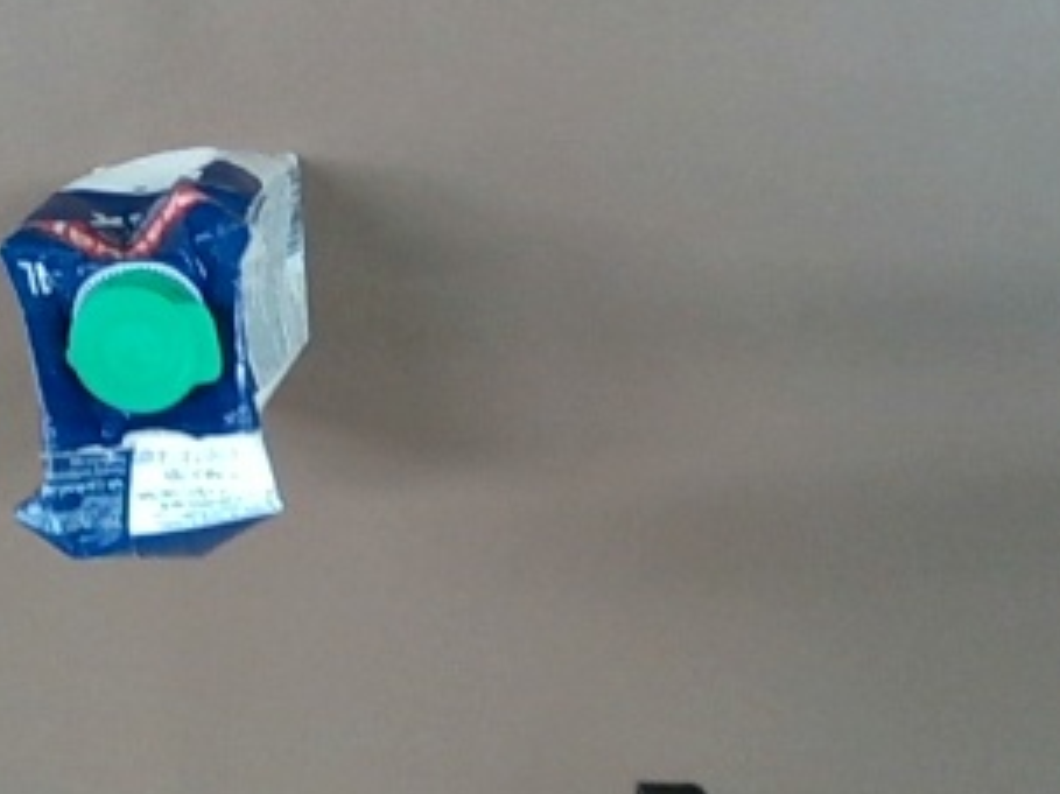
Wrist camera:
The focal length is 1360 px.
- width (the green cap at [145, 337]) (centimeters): 3.2
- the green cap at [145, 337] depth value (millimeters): 296
